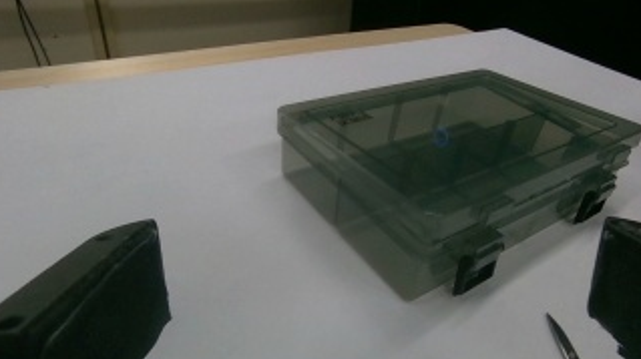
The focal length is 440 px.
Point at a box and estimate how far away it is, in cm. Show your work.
Location: (445, 163)
Edge pixels: (318, 209), (627, 153)
Size in pixels = √((627 - 318)² + (209 - 153)²) = 314 px
Real size ≈ 19.8 cm
Distance from the camera = focal length × real size / size in pixels = 440 × 19.8 / 314 = 27.7 cm
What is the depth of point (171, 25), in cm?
144.6
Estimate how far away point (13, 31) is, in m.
1.170
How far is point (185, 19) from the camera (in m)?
1.461
